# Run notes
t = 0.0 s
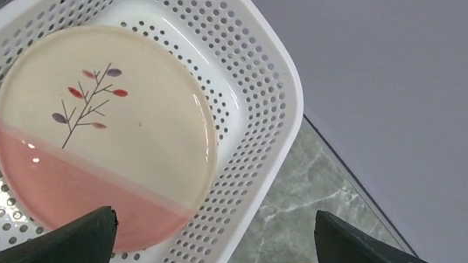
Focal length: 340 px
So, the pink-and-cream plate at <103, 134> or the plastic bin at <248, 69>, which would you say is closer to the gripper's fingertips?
the pink-and-cream plate

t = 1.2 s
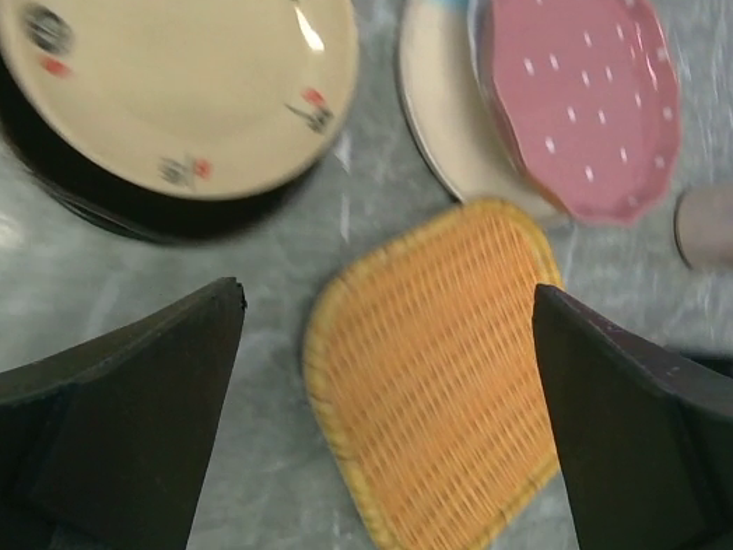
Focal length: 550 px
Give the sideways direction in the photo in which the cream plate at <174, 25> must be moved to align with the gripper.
right

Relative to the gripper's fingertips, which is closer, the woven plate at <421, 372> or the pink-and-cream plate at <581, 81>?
the woven plate

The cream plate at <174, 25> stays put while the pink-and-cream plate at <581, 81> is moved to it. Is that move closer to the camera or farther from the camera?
closer

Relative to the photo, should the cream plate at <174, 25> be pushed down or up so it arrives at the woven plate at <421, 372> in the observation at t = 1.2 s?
down

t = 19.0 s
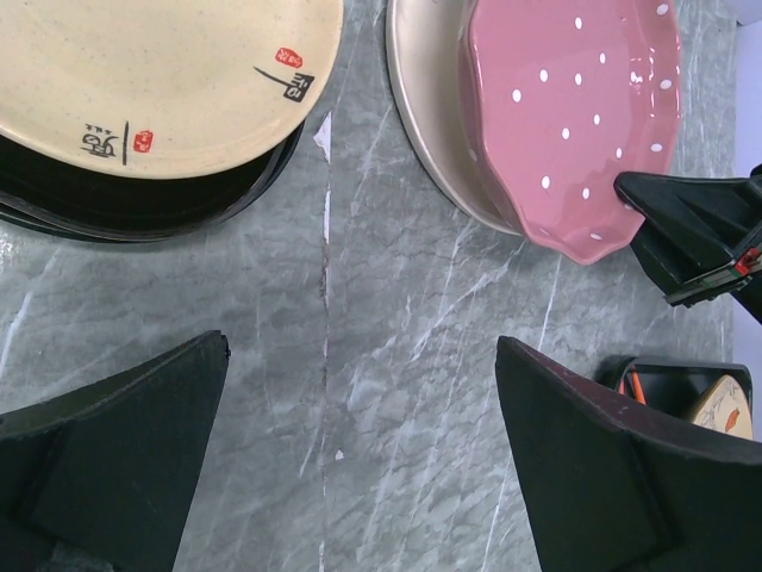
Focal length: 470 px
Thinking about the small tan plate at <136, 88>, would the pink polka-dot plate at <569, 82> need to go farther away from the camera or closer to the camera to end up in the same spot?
closer

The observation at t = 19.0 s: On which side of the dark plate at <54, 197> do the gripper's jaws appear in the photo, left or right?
right

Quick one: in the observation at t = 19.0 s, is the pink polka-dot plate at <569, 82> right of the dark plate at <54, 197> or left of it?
right

